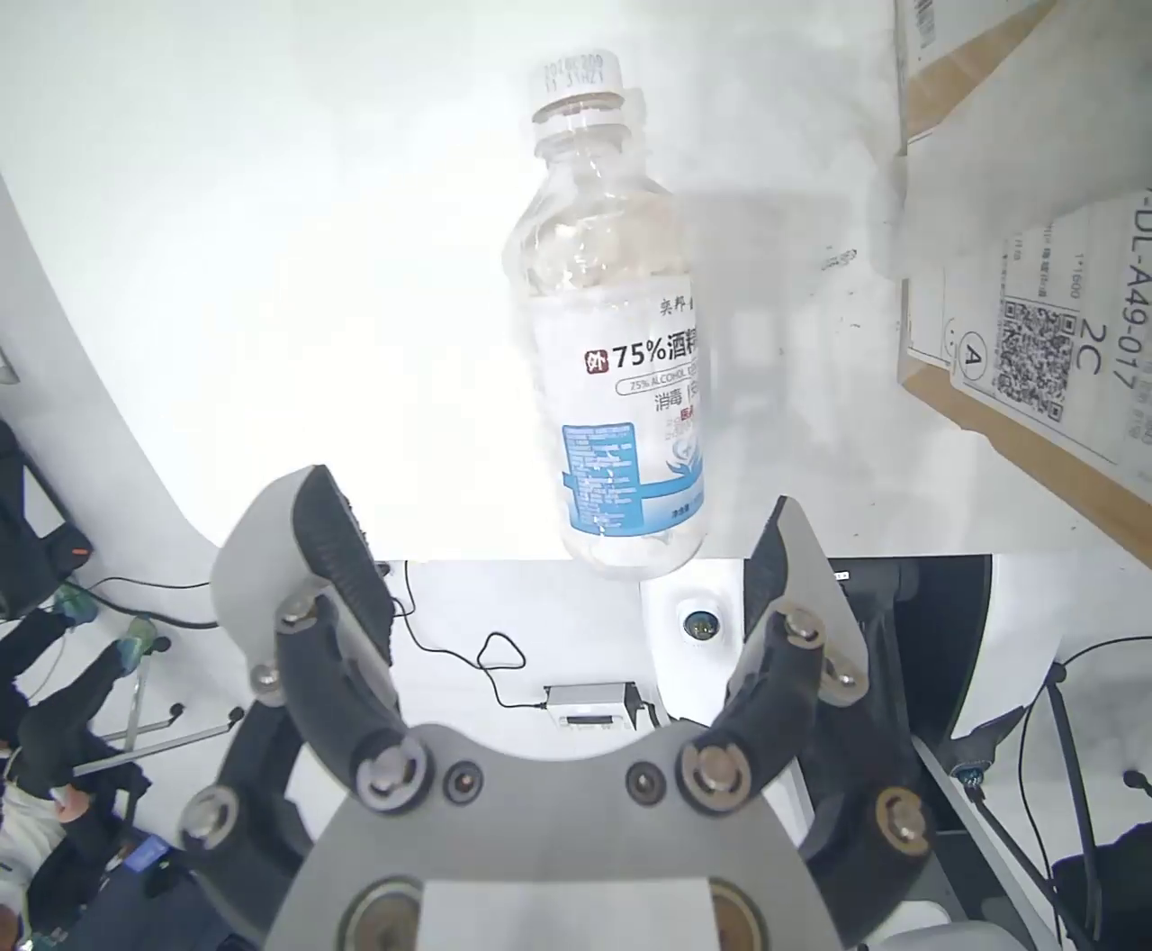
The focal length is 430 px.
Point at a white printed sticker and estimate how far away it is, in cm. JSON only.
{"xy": [617, 351], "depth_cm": 13.7}
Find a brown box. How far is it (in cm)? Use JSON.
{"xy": [933, 90], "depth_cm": 11.2}
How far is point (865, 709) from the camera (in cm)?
7.9
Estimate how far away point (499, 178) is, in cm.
17.2
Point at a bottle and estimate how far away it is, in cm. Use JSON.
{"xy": [594, 258], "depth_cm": 13.0}
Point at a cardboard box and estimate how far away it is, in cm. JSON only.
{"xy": [994, 335], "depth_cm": 11.3}
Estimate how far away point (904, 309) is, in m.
0.165
